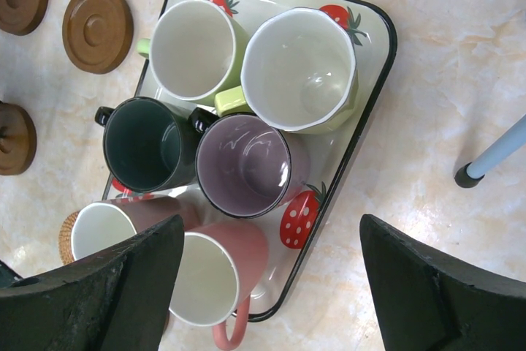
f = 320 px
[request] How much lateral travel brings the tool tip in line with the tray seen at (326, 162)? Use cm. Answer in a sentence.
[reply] The lateral move that lines the hand up with the tray seen at (326, 162) is 5 cm right.
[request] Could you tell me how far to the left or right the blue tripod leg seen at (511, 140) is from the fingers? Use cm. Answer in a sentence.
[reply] Seen from the wrist camera, the blue tripod leg seen at (511, 140) is offset from the fingertips by 15 cm right.
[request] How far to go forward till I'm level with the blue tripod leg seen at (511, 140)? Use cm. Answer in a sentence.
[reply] In the pointing direction, the distance still to close between the jaws and the blue tripod leg seen at (511, 140) is 7 cm.
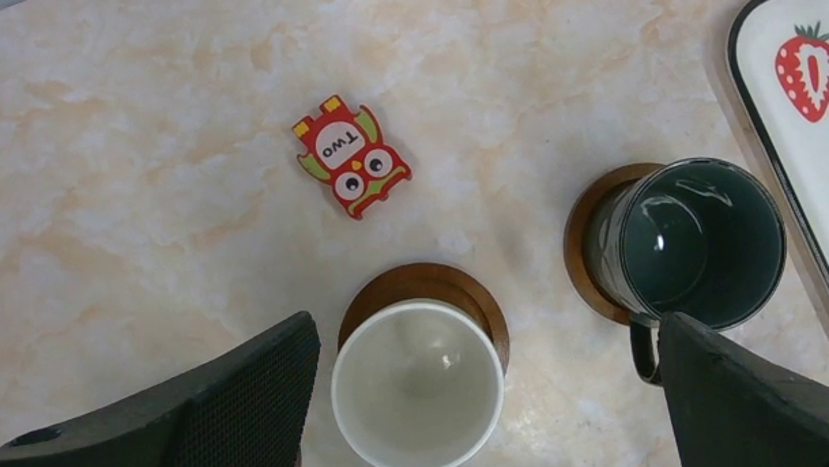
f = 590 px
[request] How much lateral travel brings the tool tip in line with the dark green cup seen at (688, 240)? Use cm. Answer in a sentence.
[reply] The lateral move that lines the hand up with the dark green cup seen at (688, 240) is 13 cm right.
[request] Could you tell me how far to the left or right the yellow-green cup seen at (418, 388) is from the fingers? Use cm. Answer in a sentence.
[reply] Seen from the wrist camera, the yellow-green cup seen at (418, 388) is offset from the fingertips by 4 cm left.
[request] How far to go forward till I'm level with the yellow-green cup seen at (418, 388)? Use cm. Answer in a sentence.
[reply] In the pointing direction, the distance still to close between the jaws and the yellow-green cup seen at (418, 388) is 10 cm.
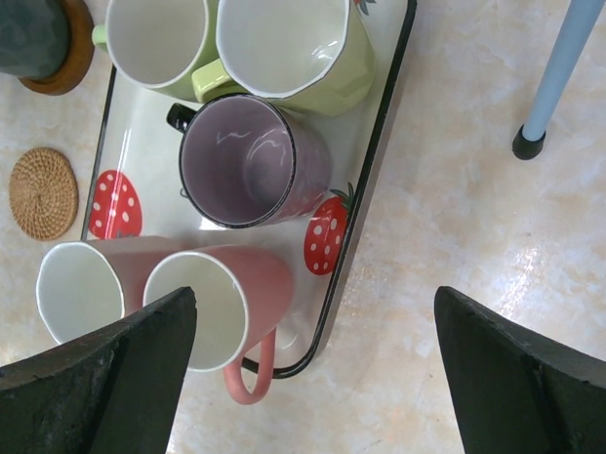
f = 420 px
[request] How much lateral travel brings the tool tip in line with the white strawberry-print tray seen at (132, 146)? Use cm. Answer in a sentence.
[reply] The lateral move that lines the hand up with the white strawberry-print tray seen at (132, 146) is 18 cm left.
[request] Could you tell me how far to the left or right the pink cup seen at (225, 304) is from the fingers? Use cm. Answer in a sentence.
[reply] Seen from the wrist camera, the pink cup seen at (225, 304) is offset from the fingertips by 7 cm left.
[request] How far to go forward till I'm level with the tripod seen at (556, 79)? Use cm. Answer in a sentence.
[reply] In the pointing direction, the distance still to close between the jaws and the tripod seen at (556, 79) is 13 cm.
